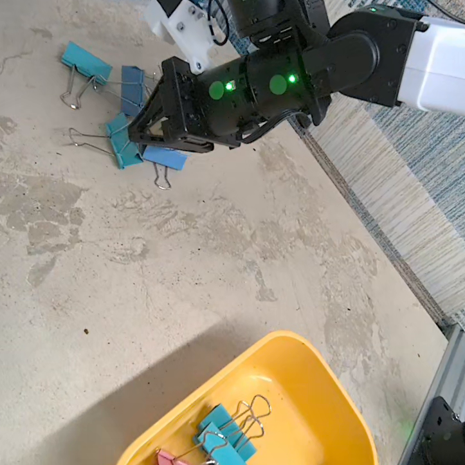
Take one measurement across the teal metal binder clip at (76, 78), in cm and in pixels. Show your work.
Real size ~ 6.7 cm
Edge pixels: (62, 102), (92, 54)
Size in pixels = sqrt((92 - 62)**2 + (102 - 54)**2) = 57 px
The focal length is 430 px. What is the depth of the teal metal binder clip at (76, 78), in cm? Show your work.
Depth = focal length * real size / size in pixels = 430 * 6.7 / 57 = 50.5 cm
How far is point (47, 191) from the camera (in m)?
0.400
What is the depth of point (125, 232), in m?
0.433
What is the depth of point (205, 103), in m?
0.388
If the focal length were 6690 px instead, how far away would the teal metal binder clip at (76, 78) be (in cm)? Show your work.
Depth = focal length * real size / size in pixels = 6690 * 6.7 / 57 = 786.4 cm
